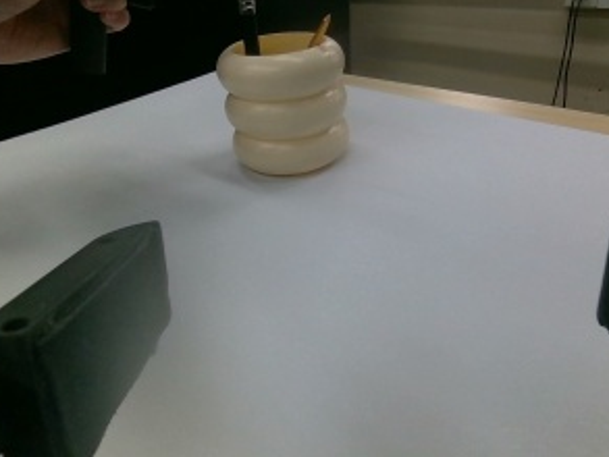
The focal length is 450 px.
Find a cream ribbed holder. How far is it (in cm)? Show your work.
Pixel: (285, 98)
Edge pixels: (225, 107), (345, 100)
Apparent size = √((345 − 225)² + (107 − 100)²) = 120 px
Physical size ≈ 9.6 cm
Distance = focal length × physical size / apparent size = 450 × 9.6 / 120 = 36.0 cm
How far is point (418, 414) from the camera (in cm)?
18.8
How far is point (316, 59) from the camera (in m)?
0.334
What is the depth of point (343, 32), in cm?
145.4
